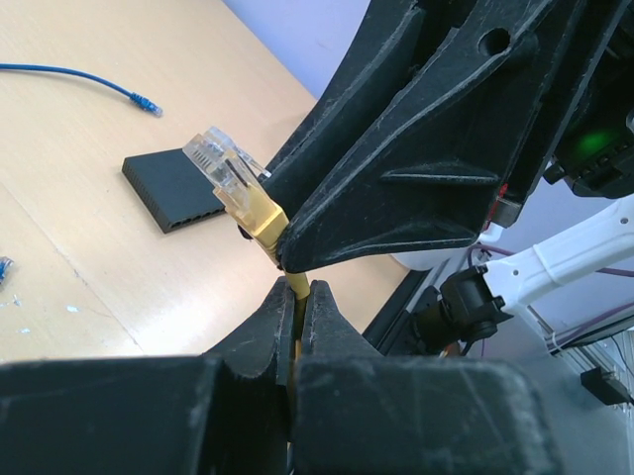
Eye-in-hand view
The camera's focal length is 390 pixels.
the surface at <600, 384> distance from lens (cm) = 73.9
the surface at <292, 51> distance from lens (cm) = 83.1
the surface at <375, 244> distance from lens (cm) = 11.6
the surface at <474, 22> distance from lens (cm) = 10.4
